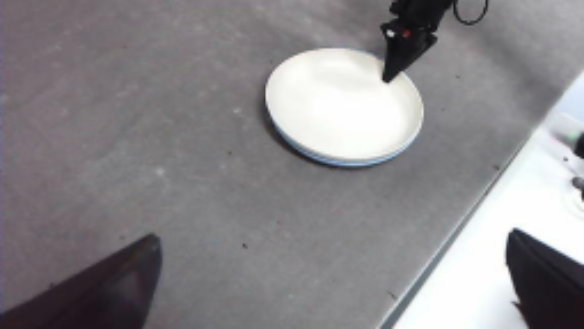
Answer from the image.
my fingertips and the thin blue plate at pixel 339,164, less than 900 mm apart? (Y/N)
Y
